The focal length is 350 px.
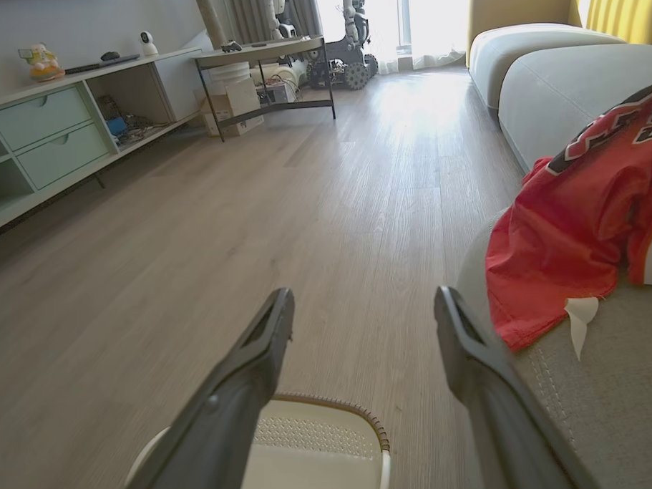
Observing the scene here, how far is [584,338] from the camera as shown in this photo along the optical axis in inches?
10.27

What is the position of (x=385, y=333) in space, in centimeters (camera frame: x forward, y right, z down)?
(76.6, 12.9, 19.3)

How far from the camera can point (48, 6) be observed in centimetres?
187.8

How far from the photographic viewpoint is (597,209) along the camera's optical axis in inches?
9.86

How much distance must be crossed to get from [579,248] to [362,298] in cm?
62.8

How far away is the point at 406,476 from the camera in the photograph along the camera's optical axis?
52.9cm

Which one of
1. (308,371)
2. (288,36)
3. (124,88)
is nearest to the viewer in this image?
(308,371)

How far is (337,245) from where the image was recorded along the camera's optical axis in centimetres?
109.4

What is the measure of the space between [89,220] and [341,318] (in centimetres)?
138.2

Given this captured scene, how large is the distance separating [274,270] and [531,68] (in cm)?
108.9

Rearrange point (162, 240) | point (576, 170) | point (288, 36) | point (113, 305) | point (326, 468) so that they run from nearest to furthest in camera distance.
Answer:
point (576, 170)
point (326, 468)
point (113, 305)
point (162, 240)
point (288, 36)

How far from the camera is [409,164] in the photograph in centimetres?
152.6

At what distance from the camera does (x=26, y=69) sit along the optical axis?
178.5cm

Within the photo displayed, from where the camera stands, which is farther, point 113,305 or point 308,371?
point 113,305

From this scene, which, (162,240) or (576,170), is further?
(162,240)

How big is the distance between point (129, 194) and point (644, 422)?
6.686ft

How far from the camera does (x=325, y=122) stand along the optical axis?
2.380 m

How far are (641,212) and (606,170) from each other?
40 mm

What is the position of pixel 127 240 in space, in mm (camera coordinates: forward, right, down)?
(1401, -741, -13)

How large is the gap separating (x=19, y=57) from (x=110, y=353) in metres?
1.711

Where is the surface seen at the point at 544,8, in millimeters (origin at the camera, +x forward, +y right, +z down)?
(2181, 1445, -1568)

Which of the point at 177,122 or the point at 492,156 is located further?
the point at 177,122

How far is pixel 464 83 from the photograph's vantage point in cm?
267.2
